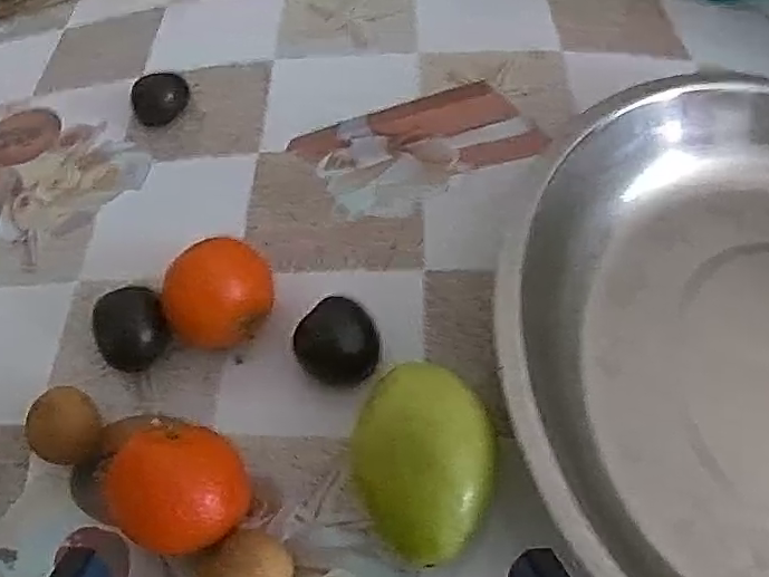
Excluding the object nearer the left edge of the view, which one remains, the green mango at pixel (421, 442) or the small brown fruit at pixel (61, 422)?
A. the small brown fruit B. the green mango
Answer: B.
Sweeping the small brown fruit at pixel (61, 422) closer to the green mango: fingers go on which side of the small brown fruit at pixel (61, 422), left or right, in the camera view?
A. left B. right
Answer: A.
